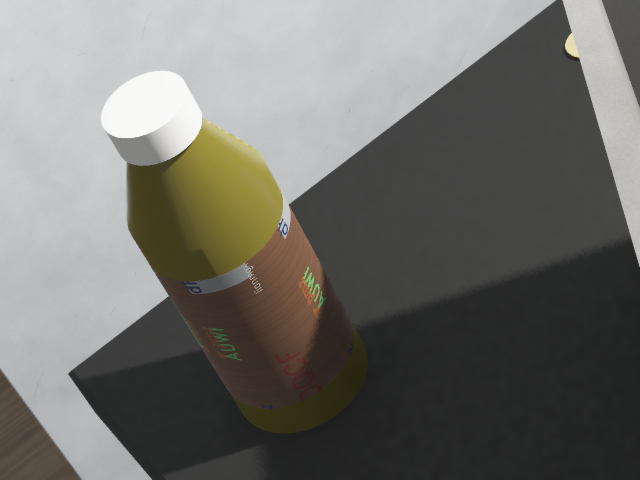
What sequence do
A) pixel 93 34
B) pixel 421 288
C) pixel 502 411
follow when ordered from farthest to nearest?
pixel 93 34, pixel 421 288, pixel 502 411

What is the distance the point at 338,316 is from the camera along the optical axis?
0.743m

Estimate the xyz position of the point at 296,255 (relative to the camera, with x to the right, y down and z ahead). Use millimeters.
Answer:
(-8, 5, 714)

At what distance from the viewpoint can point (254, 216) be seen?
690 mm

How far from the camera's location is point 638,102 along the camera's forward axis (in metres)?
0.687

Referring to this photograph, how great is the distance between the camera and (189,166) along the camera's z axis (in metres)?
0.678

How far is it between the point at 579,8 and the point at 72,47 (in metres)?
0.581

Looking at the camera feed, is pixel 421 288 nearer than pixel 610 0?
No

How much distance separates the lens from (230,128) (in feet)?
3.995

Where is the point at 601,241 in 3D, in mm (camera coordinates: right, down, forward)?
(103, 1, 764)

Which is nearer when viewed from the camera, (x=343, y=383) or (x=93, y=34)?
(x=343, y=383)

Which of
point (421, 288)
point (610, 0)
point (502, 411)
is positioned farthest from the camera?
point (421, 288)

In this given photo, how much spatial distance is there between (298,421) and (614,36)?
18.5 centimetres

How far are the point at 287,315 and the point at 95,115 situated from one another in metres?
0.469

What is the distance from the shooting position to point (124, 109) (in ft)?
2.221

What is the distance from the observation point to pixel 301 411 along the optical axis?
747mm

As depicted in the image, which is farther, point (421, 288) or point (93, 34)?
point (93, 34)

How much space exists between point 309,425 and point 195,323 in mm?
63

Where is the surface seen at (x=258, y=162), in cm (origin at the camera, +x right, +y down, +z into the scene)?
(-2.0, -2.6, 69.9)

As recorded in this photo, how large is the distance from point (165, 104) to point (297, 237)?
7.4cm

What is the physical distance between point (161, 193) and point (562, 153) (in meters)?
0.189

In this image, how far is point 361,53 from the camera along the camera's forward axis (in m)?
1.244

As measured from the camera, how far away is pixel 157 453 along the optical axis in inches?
30.42
